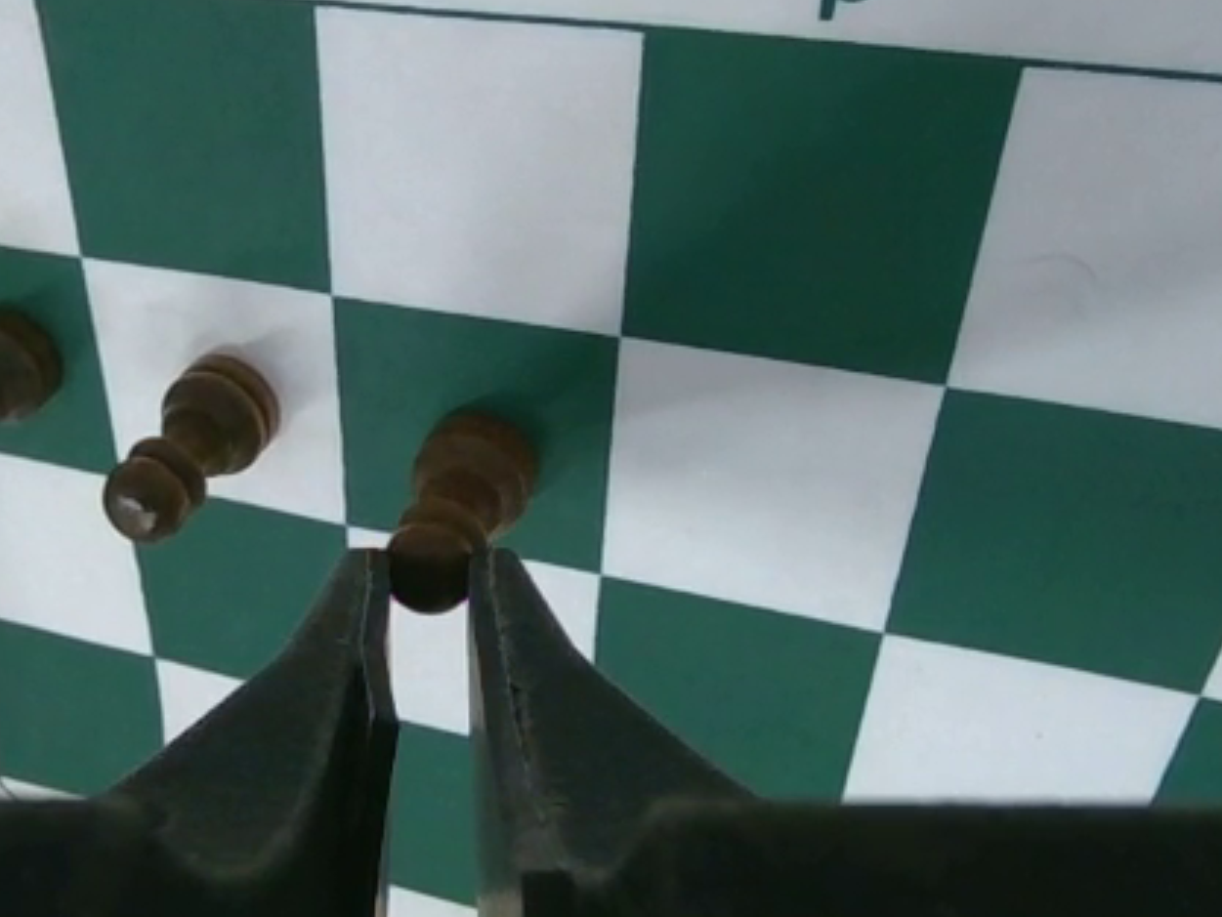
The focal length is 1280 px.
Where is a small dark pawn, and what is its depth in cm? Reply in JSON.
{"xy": [218, 399], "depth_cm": 16.9}
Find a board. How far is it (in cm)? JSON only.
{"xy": [1012, 203], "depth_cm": 12.9}
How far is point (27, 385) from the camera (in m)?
0.18
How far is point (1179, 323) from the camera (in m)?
0.13
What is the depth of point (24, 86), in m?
0.16
